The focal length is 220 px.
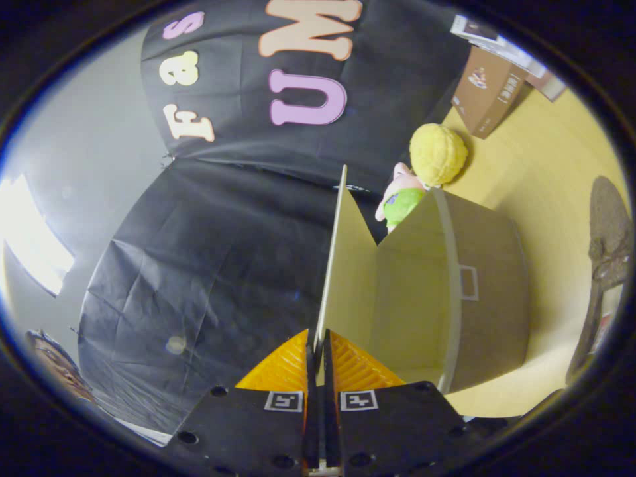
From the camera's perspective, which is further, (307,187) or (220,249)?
(307,187)

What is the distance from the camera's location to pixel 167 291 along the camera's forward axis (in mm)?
715

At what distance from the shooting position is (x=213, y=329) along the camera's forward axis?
66.8 centimetres

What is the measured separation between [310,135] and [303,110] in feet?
0.473

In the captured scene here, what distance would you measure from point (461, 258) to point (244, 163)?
1.126 m

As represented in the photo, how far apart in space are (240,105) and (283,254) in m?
0.766

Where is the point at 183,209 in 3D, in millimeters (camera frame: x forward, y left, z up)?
(912, 659, 172)

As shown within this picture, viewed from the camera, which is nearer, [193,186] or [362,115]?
[362,115]

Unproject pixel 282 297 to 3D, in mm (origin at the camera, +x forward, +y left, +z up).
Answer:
(761, 130, -248)

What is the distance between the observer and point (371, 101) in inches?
24.68

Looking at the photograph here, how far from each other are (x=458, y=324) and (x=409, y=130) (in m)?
0.839

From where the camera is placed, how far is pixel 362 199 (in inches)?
40.93

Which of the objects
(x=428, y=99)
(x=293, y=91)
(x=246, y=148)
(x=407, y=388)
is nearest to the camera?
(x=407, y=388)

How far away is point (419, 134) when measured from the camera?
439mm

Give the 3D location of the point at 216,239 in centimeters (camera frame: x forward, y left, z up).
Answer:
(85.2, 42.7, -0.1)

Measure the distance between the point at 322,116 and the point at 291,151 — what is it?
26.6 centimetres

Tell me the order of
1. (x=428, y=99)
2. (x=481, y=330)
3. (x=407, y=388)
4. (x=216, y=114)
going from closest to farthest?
(x=407, y=388) < (x=481, y=330) < (x=428, y=99) < (x=216, y=114)

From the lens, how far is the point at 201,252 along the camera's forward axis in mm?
816

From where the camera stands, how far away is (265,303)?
744 mm

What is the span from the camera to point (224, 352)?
628 millimetres

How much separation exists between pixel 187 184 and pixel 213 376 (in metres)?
1.052

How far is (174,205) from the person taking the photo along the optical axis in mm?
920

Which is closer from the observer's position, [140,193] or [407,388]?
[407,388]
